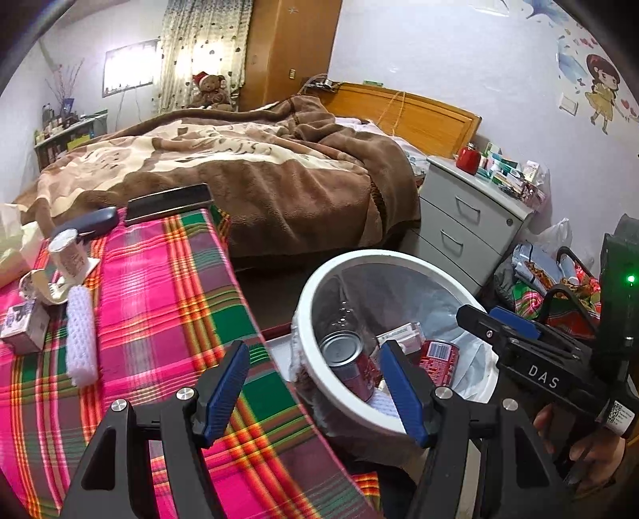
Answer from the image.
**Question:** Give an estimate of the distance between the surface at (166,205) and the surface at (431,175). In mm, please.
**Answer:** 792mm

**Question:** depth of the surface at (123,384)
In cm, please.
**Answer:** 14.5cm

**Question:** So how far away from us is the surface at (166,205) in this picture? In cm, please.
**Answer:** 33.1cm

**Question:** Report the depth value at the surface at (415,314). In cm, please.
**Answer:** 34.1cm

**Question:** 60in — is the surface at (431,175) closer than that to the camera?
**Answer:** Yes

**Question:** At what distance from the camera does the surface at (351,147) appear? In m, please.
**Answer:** 0.782m

